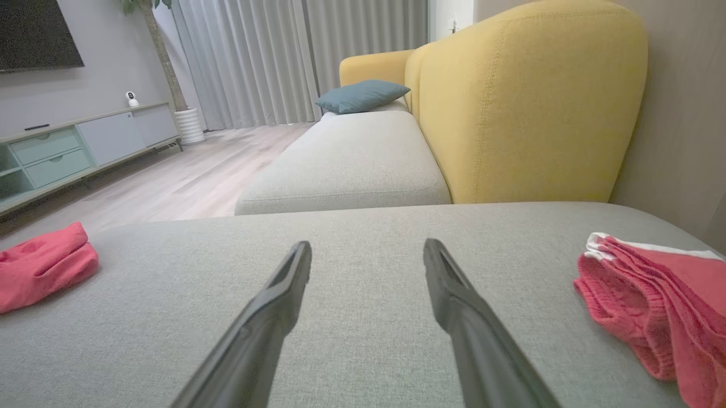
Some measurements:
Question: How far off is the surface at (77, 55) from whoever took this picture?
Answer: Measured from the camera, the surface at (77, 55) is 2.12 meters away.

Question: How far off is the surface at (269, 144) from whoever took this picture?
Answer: Measured from the camera, the surface at (269, 144) is 2.77 meters away.

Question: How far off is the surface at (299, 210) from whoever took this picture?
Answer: Measured from the camera, the surface at (299, 210) is 0.70 meters away.

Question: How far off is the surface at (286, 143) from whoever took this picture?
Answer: Measured from the camera, the surface at (286, 143) is 2.74 meters away.

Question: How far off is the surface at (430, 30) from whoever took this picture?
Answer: Measured from the camera, the surface at (430, 30) is 2.94 meters away.

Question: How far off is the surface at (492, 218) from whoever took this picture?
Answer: Measured from the camera, the surface at (492, 218) is 0.43 meters away.

